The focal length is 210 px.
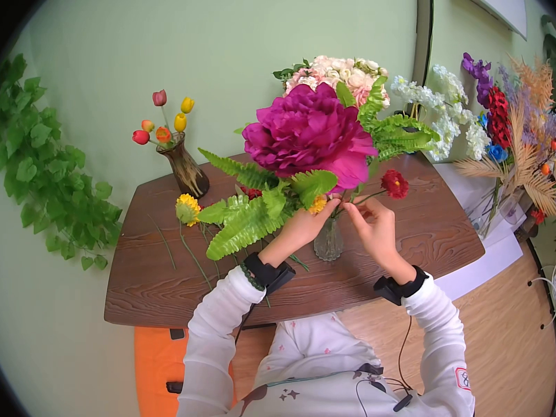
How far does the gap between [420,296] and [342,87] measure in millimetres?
339

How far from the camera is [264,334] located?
101.7cm

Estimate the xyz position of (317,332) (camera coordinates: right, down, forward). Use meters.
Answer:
(0.105, 0.336, 0.505)

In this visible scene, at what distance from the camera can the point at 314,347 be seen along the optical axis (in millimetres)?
485

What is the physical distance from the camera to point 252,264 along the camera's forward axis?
32.0cm

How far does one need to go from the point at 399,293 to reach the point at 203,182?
616mm

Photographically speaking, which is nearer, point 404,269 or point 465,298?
point 404,269

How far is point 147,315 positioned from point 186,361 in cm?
29.9

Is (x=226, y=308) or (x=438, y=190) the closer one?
(x=226, y=308)

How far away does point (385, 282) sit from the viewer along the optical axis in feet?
1.088

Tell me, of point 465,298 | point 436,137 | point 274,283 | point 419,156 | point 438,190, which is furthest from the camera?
point 465,298

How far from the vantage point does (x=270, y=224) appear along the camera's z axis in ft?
0.820

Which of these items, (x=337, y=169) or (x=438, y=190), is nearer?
(x=337, y=169)

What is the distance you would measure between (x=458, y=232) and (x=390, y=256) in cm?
36.6

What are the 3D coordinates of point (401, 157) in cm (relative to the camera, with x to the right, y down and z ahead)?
(47.9, -20.5, 71.6)

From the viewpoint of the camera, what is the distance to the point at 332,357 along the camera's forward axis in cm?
42.4

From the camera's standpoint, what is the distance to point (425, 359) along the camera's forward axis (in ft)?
0.743

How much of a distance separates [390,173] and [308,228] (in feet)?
0.494

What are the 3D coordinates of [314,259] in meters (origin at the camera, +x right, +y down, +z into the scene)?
(0.085, 0.120, 0.490)

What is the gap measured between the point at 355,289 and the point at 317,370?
0.227 metres

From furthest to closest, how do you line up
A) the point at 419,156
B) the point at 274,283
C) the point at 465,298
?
1. the point at 465,298
2. the point at 419,156
3. the point at 274,283

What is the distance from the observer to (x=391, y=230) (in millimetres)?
292

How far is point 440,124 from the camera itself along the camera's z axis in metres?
0.544
